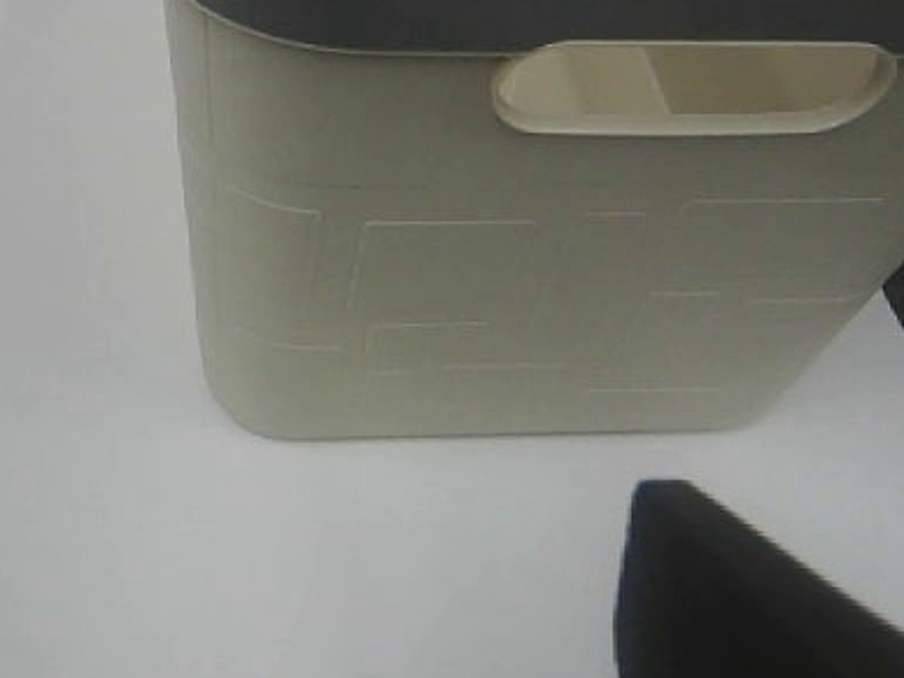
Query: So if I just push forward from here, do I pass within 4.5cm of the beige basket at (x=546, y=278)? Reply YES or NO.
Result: NO.
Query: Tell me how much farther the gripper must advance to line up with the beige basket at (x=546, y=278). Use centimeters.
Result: 19.0
